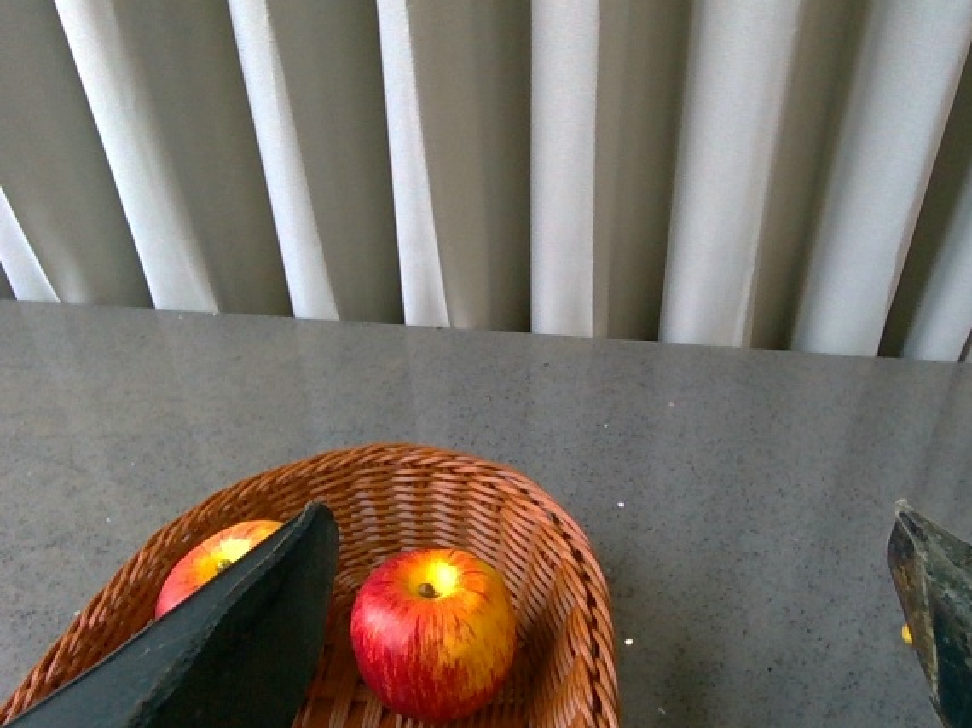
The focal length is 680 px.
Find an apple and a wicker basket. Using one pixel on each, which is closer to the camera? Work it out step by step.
Apple: at (433, 618), depth ≈ 28.5 cm
Wicker basket: at (396, 495), depth ≈ 40.5 cm
Depths: 28.5 < 40.5
Answer: apple
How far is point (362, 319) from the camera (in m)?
0.739
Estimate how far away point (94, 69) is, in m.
0.578
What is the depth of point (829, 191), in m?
0.616
